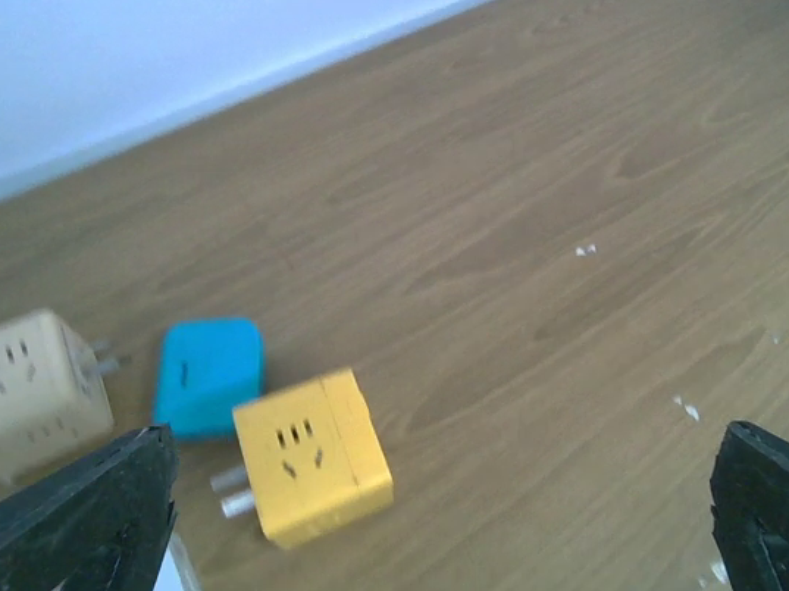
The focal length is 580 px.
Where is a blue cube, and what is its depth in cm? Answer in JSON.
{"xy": [207, 375], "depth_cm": 31.6}
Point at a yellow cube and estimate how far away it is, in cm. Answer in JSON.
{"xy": [316, 456], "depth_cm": 25.6}
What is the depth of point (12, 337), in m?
0.277
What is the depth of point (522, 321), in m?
0.368
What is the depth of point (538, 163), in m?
0.443
